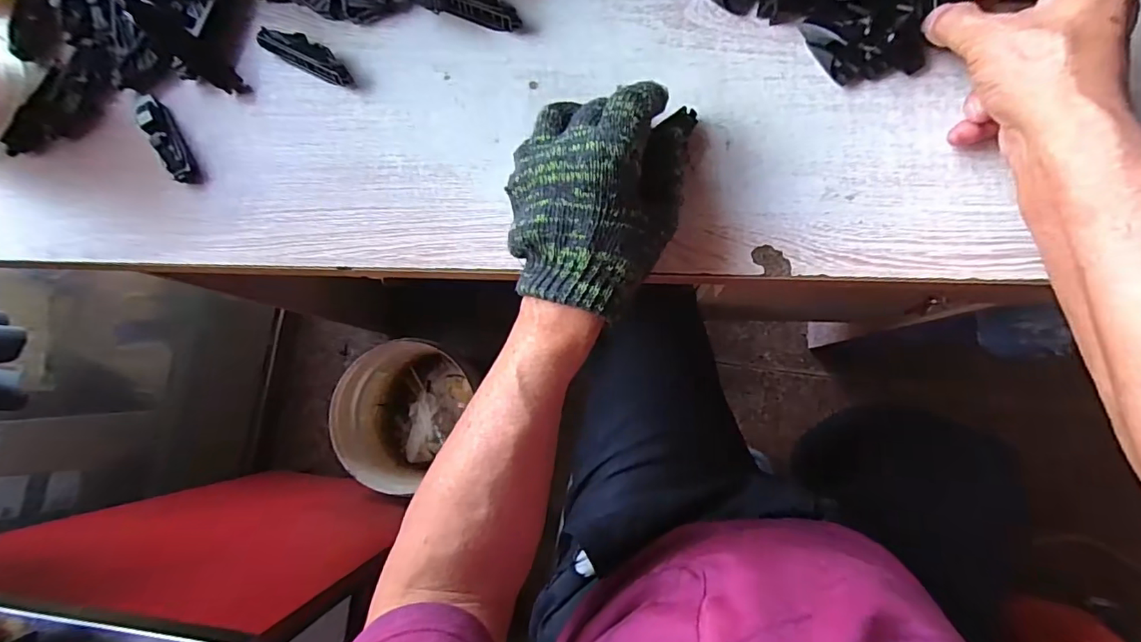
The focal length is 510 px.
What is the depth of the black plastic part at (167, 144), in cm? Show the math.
Opposite edges: (139, 94), (196, 183)
Real span ~ 7.9 cm
Apparent span = sqrt((196 - 139)**2 + (183 - 94)**2) = 106 px
Depth = focal length * real span / apparent span = 510 * 7.9 / 106 = 38.0 cm
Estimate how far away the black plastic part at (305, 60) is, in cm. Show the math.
Opposite edges: (259, 29), (354, 80)
Real span ~ 8.0 cm
Apparent span = sqrt((354 - 259)**2 + (80 - 29)**2) = 108 px
Depth = focal length * real span / apparent span = 510 * 8.0 / 108 = 37.8 cm
